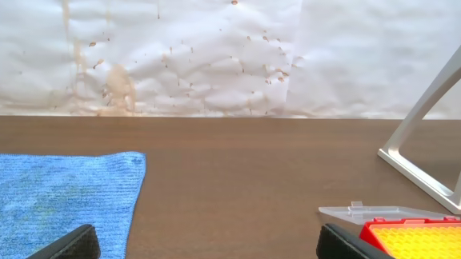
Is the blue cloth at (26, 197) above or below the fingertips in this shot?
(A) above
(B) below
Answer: A
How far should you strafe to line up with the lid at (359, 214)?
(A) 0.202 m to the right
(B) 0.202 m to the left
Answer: A
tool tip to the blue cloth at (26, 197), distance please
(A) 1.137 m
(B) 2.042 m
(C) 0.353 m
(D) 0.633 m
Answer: C
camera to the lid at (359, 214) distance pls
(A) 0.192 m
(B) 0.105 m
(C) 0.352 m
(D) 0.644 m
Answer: C
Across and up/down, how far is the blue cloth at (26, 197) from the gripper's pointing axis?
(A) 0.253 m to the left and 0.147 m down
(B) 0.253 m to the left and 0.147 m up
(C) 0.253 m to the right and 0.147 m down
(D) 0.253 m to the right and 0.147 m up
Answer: A
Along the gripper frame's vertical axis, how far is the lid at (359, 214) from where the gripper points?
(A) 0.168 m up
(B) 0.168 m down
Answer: B
